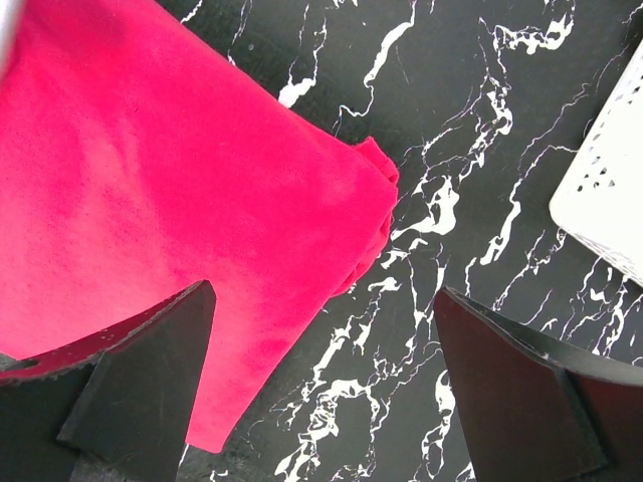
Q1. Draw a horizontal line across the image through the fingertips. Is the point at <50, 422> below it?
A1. Yes.

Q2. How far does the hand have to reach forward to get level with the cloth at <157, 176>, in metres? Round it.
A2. Close to 0.06m.

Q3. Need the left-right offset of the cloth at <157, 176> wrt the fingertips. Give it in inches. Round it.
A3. 3in to the left or so.

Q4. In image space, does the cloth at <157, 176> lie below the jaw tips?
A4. No.

